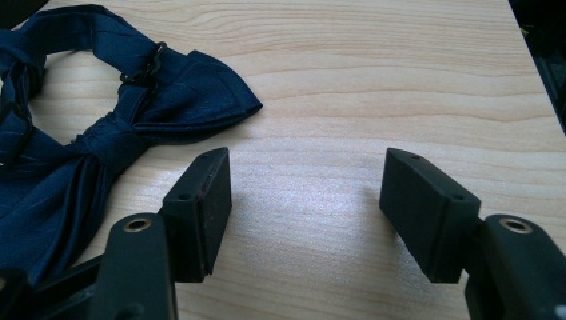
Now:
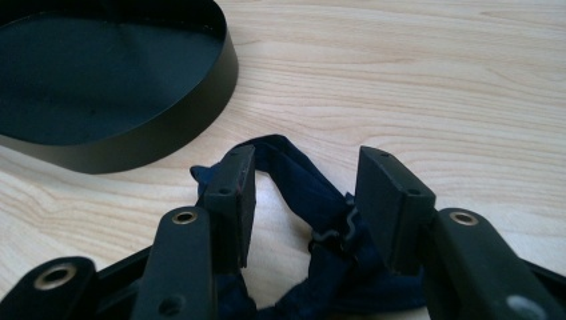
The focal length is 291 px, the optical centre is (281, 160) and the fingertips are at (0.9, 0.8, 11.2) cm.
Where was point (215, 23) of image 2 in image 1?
out of view
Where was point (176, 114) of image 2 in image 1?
out of view
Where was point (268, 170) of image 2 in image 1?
[89, 46]
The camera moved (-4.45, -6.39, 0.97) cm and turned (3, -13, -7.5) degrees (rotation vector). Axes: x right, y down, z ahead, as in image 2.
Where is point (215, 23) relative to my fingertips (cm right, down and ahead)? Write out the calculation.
Same point in image 1: out of view, so can't triangulate
Estimated depth ≈ 22.5 cm
Right of the camera = (x - centre x) * depth / focal length = (215 - 281) * 22.5 / 291 = -5.1 cm
Down from the camera = (y - centre y) * depth / focal length = (23 - 160) * 22.5 / 291 = -10.6 cm
From the fingertips = (right, down, depth) - fingertips = (-5.1, -10.6, 22.5) - (0.9, 0.8, 11.2) = (-6.0, -11.4, 11.3) cm
Is that point where the fingertips would close? no
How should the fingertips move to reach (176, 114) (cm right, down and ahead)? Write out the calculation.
Same point in image 1: out of view, so can't triangulate
Estimated depth ≈ 15.7 cm
Right of the camera = (x - centre x) * depth / focal length = (176 - 281) * 15.7 / 291 = -5.7 cm
Down from the camera = (y - centre y) * depth / focal length = (114 - 160) * 15.7 / 291 = -2.5 cm
From the fingertips = (right, down, depth) - fingertips = (-5.7, -2.5, 15.7) - (0.9, 0.8, 11.2) = (-6.6, -3.3, 4.5) cm
Is that point where the fingertips would close? no
